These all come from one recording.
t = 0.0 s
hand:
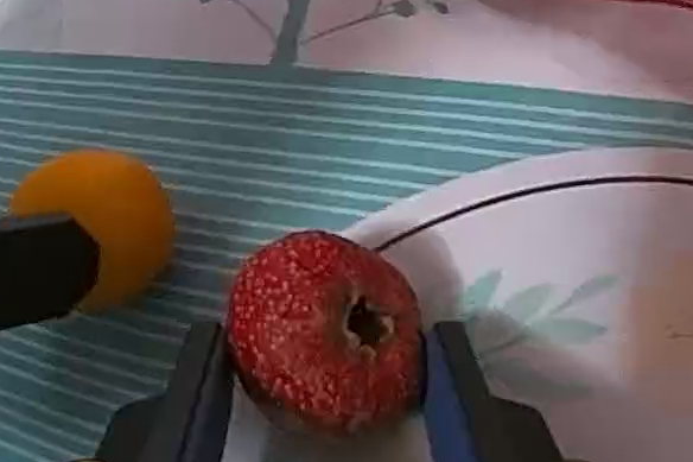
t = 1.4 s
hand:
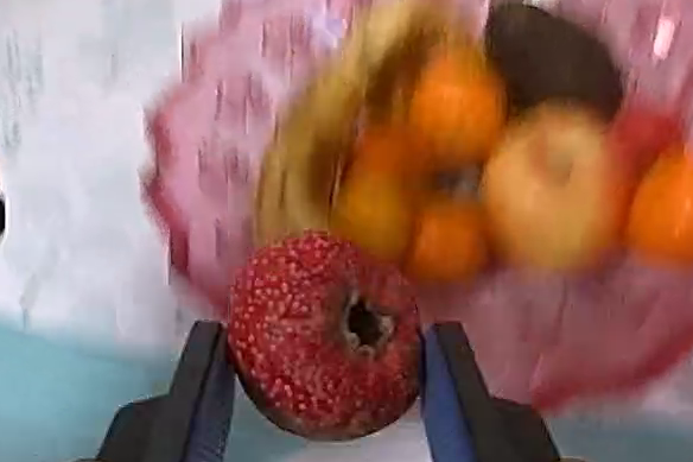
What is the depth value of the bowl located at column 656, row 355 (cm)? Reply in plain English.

Approximately 20.1 cm.

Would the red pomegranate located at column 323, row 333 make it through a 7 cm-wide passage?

Yep.

